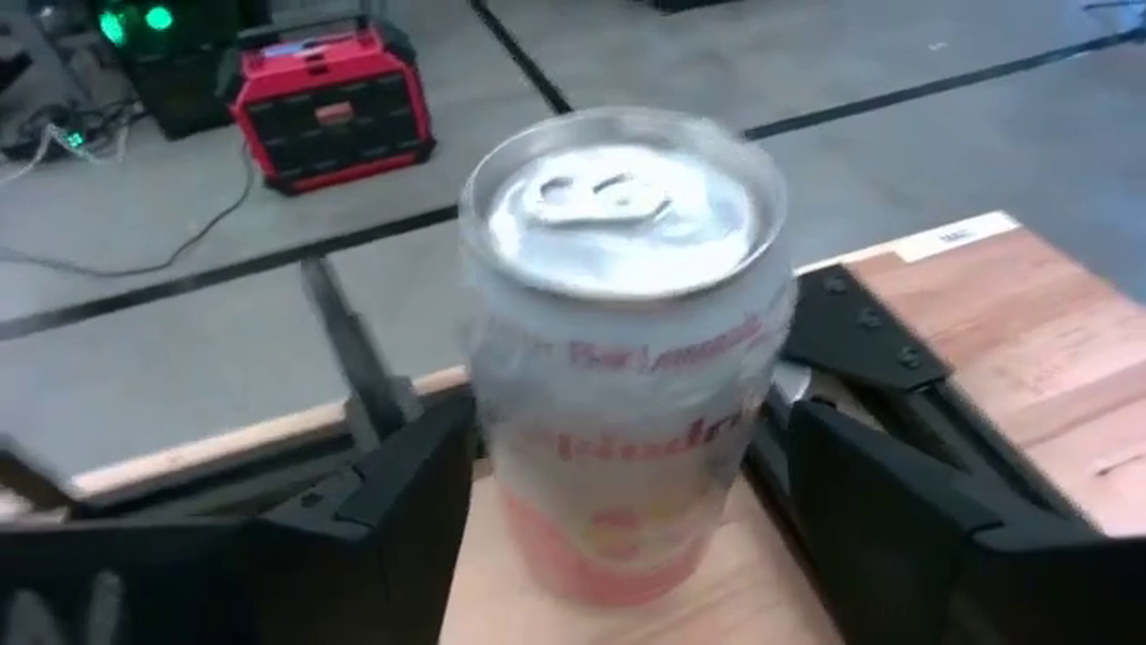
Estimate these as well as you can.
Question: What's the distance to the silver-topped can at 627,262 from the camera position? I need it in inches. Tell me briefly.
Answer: The range from the camera to the silver-topped can at 627,262 is 3 in.

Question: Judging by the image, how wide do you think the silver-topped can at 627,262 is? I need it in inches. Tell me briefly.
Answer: The real width of the silver-topped can at 627,262 is roughly 2 in.

